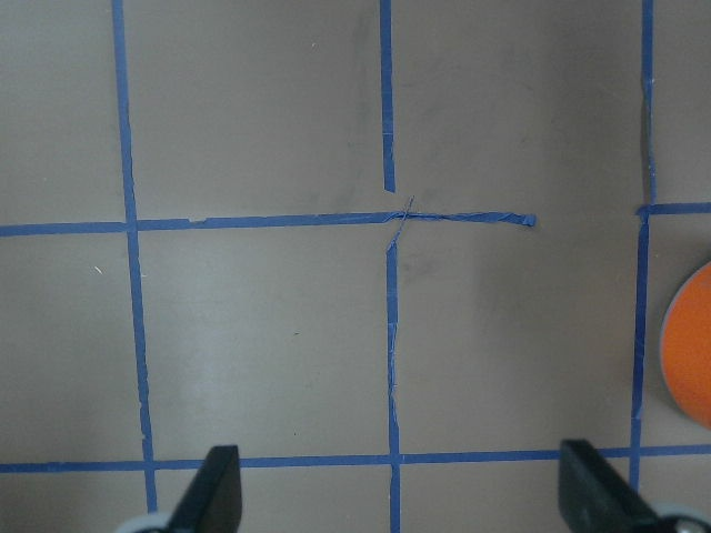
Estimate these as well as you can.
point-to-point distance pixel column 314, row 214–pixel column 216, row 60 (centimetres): 16.5
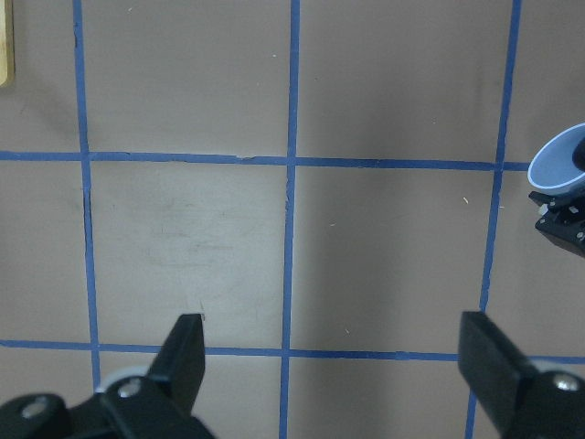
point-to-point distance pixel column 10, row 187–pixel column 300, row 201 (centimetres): 33.9
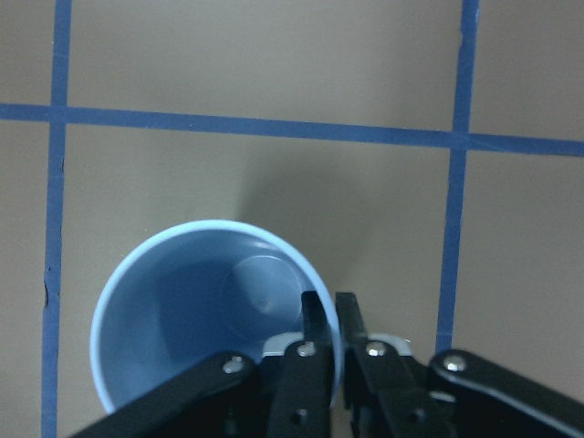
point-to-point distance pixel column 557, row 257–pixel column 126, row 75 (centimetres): 27.8
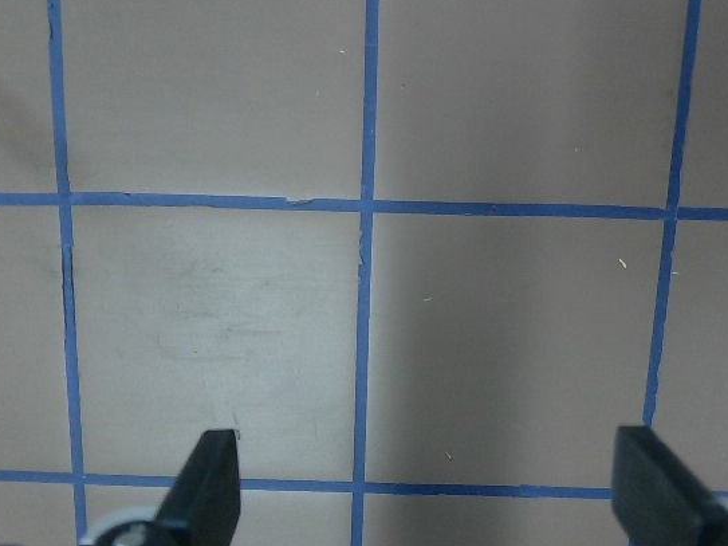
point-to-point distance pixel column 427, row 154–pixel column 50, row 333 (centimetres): 33.5
